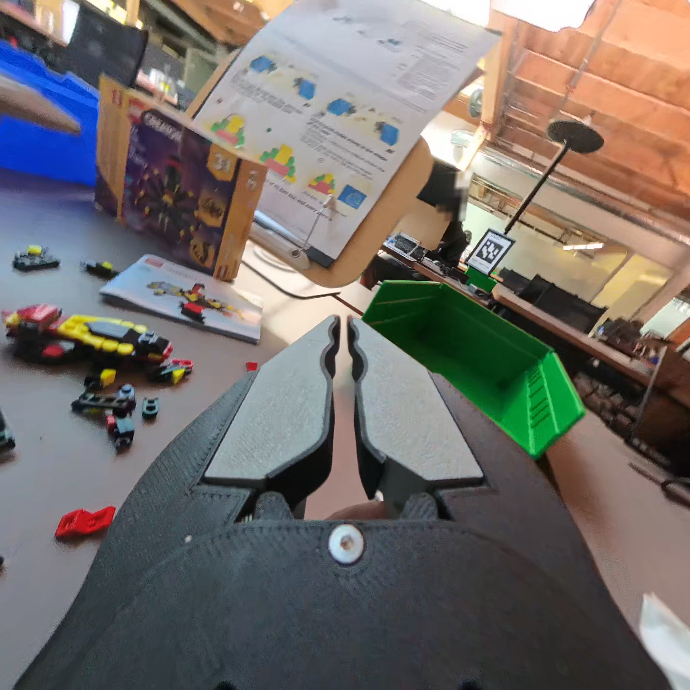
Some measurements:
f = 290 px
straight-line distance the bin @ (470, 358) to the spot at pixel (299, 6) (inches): 24.1
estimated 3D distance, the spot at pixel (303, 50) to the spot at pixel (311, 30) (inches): 1.7
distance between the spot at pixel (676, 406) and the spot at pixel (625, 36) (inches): 175.8
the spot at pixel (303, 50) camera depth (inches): 15.9
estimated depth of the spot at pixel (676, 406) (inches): 18.6
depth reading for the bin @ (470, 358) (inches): 20.7
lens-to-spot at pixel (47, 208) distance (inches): 12.4
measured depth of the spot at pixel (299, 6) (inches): 16.9
